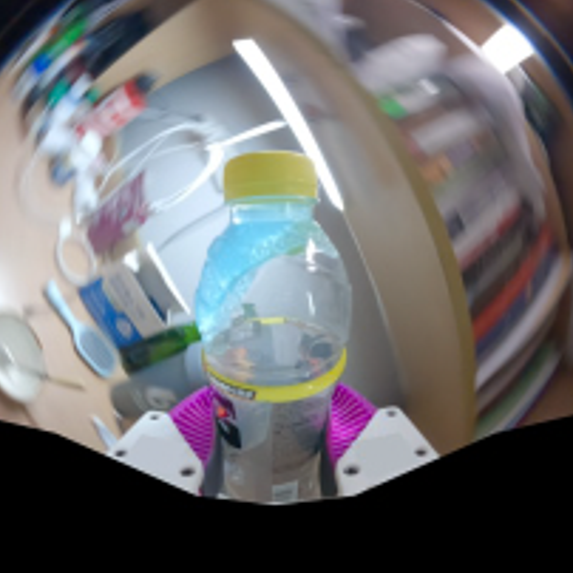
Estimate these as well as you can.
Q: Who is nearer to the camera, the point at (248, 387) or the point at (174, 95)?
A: The point at (248, 387).
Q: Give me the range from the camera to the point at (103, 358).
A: 30 cm.
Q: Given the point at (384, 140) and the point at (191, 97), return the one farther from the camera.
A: The point at (191, 97).
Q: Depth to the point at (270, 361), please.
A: 8 cm.
